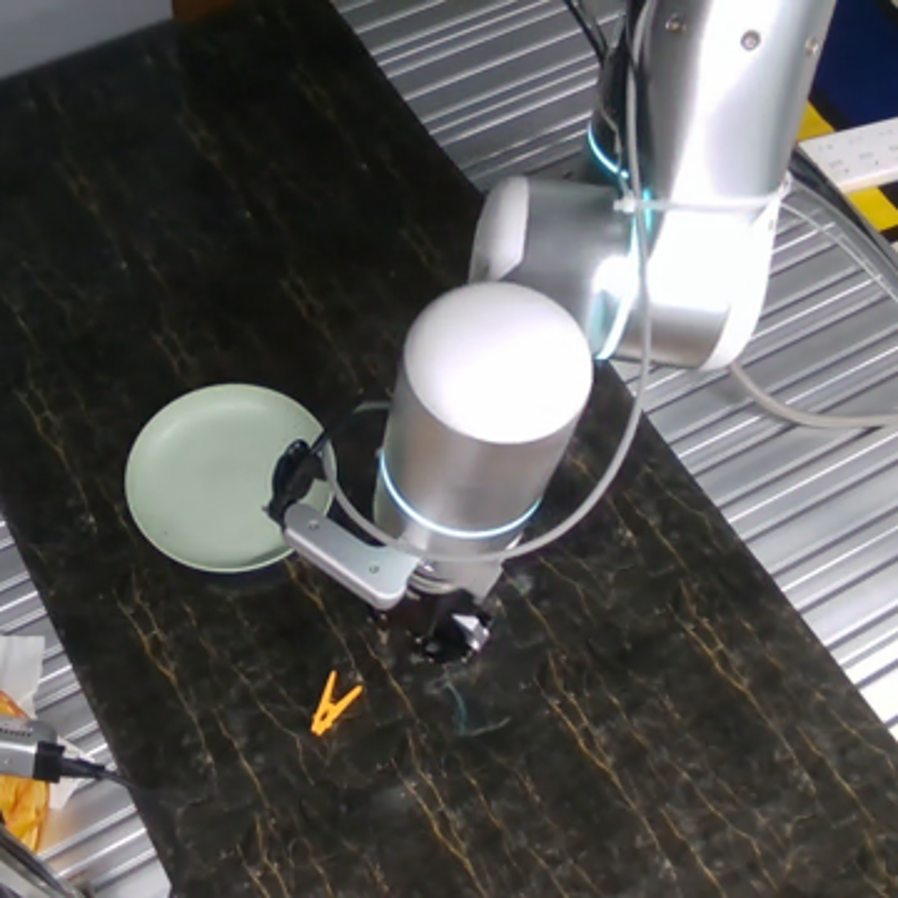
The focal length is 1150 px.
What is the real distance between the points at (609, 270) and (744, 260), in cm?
7.9
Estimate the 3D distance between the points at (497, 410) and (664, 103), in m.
0.206
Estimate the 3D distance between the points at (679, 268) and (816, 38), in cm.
13.3
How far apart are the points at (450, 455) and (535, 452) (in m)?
0.042
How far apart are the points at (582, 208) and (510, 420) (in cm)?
16.9
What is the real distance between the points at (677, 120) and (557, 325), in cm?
15.4
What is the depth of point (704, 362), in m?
0.670
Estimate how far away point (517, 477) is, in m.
0.593
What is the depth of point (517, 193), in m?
0.649
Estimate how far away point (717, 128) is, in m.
0.601
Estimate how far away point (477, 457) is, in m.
0.574
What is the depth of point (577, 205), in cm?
64.5
